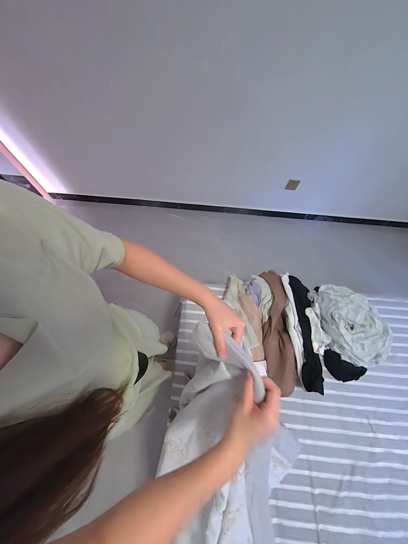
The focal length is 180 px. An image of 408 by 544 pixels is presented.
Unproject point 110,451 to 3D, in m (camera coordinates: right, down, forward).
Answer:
(-0.573, 1.105, 1.096)

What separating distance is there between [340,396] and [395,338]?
0.413 meters

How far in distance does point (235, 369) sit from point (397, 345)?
1010 millimetres

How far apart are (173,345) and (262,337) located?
68.4cm

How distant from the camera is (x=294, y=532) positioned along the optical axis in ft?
1.957

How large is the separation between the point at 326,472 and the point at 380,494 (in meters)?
0.193

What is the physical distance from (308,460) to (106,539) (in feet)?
2.592

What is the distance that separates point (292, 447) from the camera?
0.632 meters

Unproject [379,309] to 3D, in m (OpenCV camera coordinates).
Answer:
(0.900, 0.193, 0.913)

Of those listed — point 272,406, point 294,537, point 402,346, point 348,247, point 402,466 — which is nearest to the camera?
point 272,406

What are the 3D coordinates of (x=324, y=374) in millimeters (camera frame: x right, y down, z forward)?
(531, 453, 785)

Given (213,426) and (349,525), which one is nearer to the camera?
(213,426)

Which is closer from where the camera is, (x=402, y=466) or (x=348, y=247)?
(x=402, y=466)

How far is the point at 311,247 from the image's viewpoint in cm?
178.1

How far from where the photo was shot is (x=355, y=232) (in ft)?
5.593

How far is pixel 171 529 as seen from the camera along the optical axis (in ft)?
0.725

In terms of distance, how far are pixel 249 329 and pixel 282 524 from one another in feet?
2.064

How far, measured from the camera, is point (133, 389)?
35.2 cm

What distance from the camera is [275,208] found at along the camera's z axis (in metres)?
1.678

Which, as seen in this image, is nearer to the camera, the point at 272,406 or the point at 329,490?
the point at 272,406

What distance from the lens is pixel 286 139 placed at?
1038mm

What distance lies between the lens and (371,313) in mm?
855

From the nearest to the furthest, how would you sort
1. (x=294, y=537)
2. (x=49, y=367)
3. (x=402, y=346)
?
1. (x=49, y=367)
2. (x=294, y=537)
3. (x=402, y=346)
